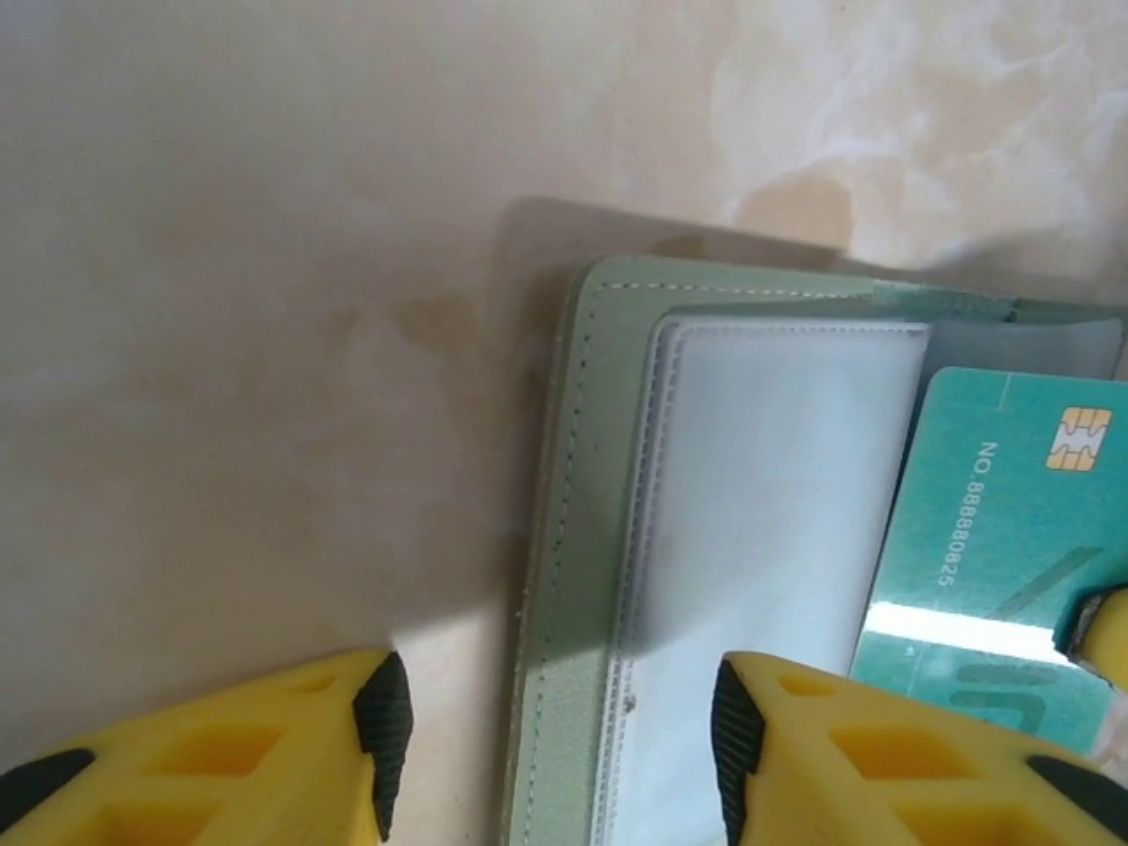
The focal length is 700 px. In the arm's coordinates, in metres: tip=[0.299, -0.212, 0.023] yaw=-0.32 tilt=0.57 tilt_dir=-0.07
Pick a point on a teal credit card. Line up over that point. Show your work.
Teal credit card: at (1009, 527)
Going straight down, the gripper lands at: (546, 669)
Error right in the picture ≈ 0.086 m
Error up in the picture ≈ 0.007 m
Picture right, in the arm's axes = (cos(yaw), sin(yaw)) = (cos(-0.32), sin(-0.32)) = (0.949, -0.315)
Picture up, in the arm's axes = (-sin(yaw), cos(yaw)) = (0.315, 0.949)
Move = error right × picture right + error up × picture up = 0.086 × (0.949, -0.315) + 0.007 × (0.315, 0.949) = (0.084, -0.020) m
New position = tip + move = (0.299, -0.212) + (0.084, -0.020) = (0.383, -0.232) m
Distance to move = √(0.084² + (-0.020)²) = 0.086 m
Lined up already (within 0.02 m)? 0.086 ≥ 0.02, so no
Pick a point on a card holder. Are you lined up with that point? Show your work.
Card holder: at (778, 418)
Going straight down, the gripper lands at: (546, 669)
Error right in the picture ≈ 0.037 m
Error up in the picture ≈ 0.032 m
Picture right, in the arm's axes = (cos(yaw), sin(yaw)) = (cos(-0.32), sin(-0.32)) = (0.949, -0.315)
Picture up, in the arm's axes = (-sin(yaw), cos(yaw)) = (0.315, 0.949)
Move = error right × picture right + error up × picture up = 0.037 × (0.949, -0.315) + 0.032 × (0.315, 0.949) = (0.045, 0.019) m
New position = tip + move = (0.299, -0.212) + (0.045, 0.019) = (0.344, -0.193) m
Distance to move = √(0.045² + 0.019²) = 0.049 m
Lined up (within 0.02 m)? 0.049 ≥ 0.02, so no
